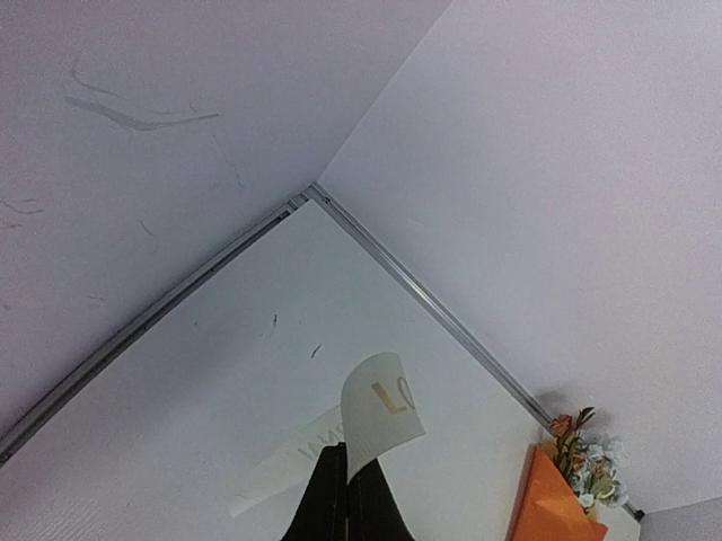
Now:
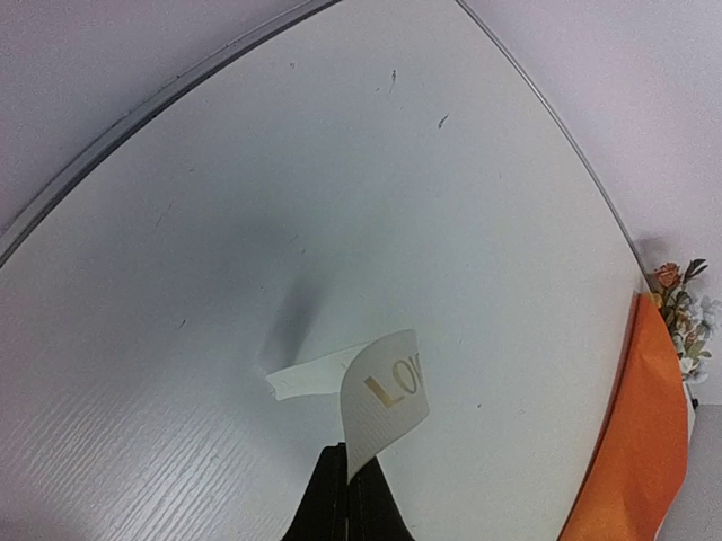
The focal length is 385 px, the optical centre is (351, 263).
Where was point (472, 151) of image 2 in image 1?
[341, 371]
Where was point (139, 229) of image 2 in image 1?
[98, 444]
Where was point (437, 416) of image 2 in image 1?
out of view
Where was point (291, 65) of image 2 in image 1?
[195, 324]
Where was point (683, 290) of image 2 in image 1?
[577, 436]
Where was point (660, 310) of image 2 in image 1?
[554, 458]
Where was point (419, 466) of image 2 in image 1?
out of view
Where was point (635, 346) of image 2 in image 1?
[528, 494]
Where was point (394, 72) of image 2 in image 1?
[276, 317]
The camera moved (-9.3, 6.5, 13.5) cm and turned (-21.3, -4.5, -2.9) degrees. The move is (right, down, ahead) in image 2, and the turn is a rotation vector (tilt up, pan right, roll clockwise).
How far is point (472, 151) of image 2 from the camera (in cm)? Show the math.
Same point in image 1: (341, 371)
Lens distortion: too large to triangulate
Depth by eye ≈ 34.8 cm
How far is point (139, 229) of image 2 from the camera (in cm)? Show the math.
Same point in image 1: (98, 444)
Lens distortion: too large to triangulate
Depth by eye ≈ 21.1 cm
